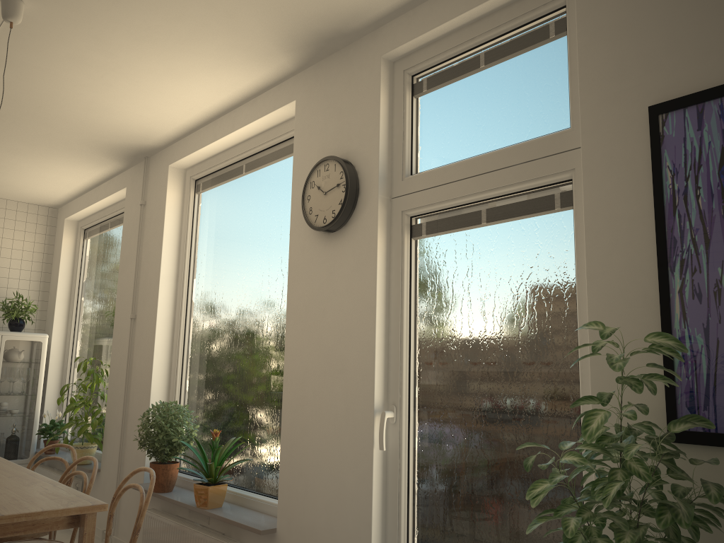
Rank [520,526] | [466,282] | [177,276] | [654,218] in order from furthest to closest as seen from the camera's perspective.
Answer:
[177,276] → [466,282] → [520,526] → [654,218]

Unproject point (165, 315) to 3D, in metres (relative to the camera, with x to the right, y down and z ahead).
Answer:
(-1.38, 0.34, 4.42)

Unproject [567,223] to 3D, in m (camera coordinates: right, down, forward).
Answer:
(0.73, -0.15, 2.23)

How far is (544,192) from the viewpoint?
232cm

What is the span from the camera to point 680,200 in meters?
1.82

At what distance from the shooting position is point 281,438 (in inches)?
123

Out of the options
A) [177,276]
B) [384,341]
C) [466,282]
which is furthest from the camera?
[177,276]

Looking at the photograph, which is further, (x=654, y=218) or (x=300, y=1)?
(x=300, y=1)

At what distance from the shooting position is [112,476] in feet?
15.0

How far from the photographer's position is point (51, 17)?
9.70ft

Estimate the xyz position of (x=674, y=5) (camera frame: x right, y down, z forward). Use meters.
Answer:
(0.96, -0.80, 1.93)

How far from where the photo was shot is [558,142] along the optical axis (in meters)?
2.26

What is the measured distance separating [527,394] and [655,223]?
0.76 meters

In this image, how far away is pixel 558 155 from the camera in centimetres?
226

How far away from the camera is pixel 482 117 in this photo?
2.59m

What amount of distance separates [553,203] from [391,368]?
989mm

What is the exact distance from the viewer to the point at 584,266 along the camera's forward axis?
83.6 inches

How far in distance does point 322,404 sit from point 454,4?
1.85 m

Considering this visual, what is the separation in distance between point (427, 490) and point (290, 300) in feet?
3.87

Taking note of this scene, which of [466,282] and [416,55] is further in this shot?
[416,55]

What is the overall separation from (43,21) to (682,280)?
2.97 m

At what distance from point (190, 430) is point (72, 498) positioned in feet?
4.84

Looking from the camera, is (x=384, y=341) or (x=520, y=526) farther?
(x=384, y=341)
